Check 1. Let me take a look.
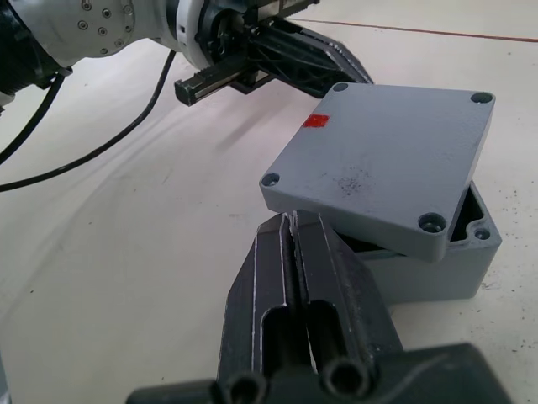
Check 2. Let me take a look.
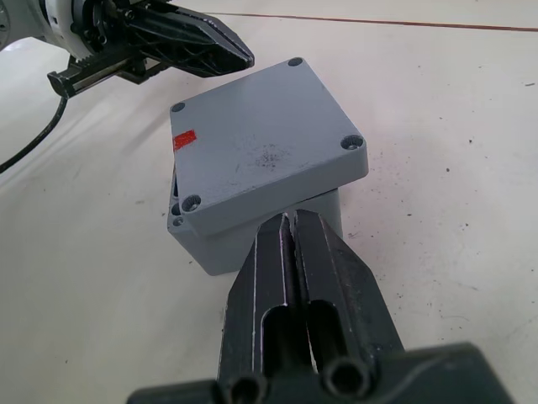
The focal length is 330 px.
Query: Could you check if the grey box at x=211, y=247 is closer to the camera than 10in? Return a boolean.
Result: True
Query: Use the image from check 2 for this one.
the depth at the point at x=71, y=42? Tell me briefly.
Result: It's about 7.2in away.
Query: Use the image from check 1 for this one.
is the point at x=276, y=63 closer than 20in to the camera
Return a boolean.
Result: True
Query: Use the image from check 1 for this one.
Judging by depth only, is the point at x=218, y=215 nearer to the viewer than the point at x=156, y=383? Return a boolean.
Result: False
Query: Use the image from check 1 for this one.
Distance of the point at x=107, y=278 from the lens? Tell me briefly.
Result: I'd say 7.0in.
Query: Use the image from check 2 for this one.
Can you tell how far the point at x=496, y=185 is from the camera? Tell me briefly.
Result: About 6.1in.
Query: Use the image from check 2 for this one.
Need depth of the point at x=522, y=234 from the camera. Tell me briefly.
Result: Depth: 5.5in.
